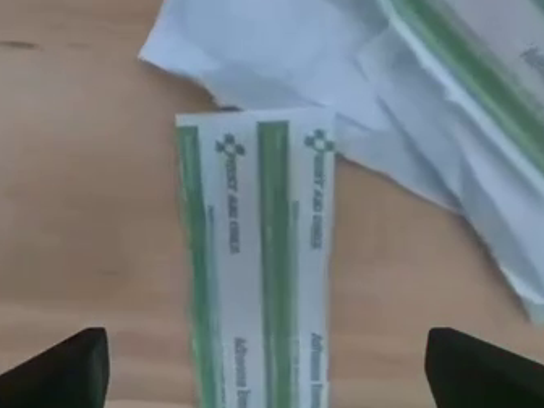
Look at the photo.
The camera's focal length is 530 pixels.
Aligning the TCP with the crumpled white wrapper at (481, 195) requires a shift to the right.
The estimated depth of the crumpled white wrapper at (481, 195) from the camera is 11.7cm.
To aim directly at the crumpled white wrapper at (481, 195), the end effector must shift, in its own camera frame, up.
